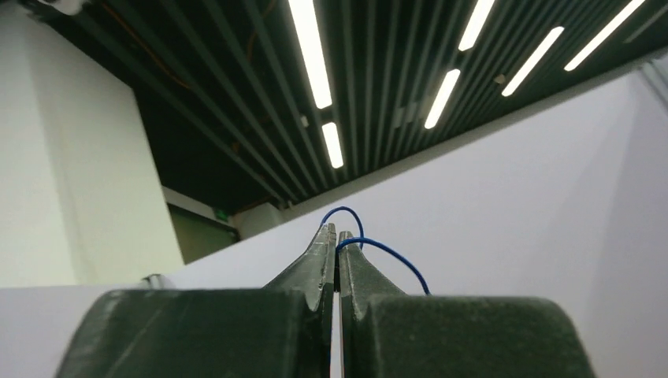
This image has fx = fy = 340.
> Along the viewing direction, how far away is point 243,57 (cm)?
184.6 cm
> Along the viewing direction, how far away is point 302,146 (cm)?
313.0 cm
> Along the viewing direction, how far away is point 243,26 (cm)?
173.2 cm
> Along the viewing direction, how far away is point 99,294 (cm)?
56.4 cm
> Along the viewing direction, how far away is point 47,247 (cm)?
88.9 cm
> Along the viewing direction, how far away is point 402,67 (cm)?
265.8 cm
